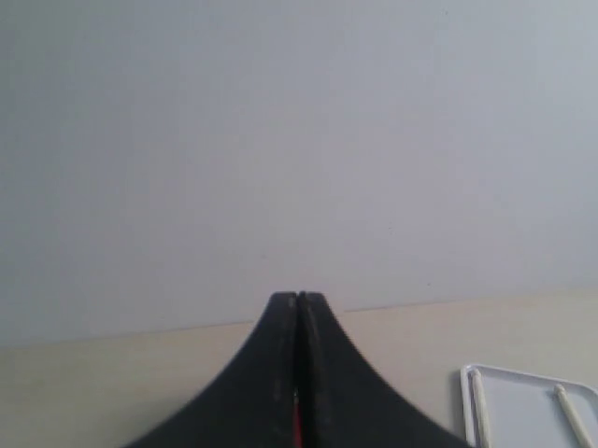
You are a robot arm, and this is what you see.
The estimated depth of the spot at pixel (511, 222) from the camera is 87cm.
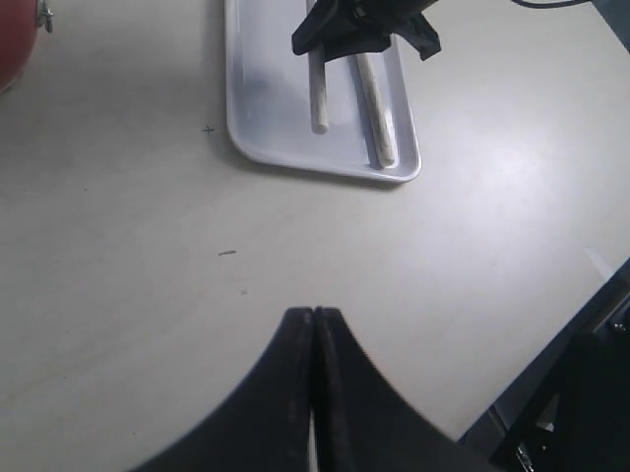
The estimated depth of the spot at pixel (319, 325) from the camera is 10cm.
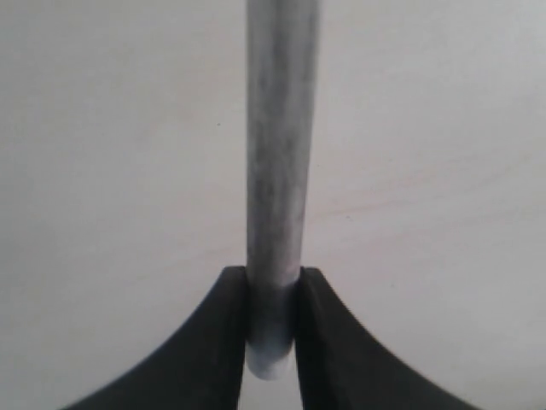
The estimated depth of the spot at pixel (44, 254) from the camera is 20cm.
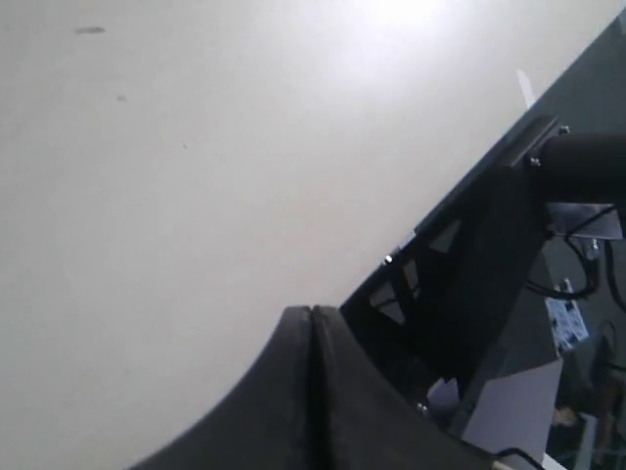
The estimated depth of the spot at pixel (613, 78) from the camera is 248cm.
